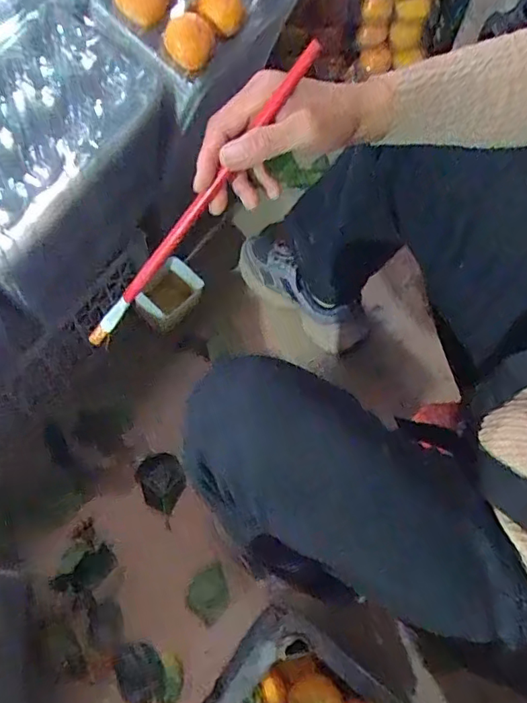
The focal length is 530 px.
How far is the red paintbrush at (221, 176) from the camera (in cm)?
38.6
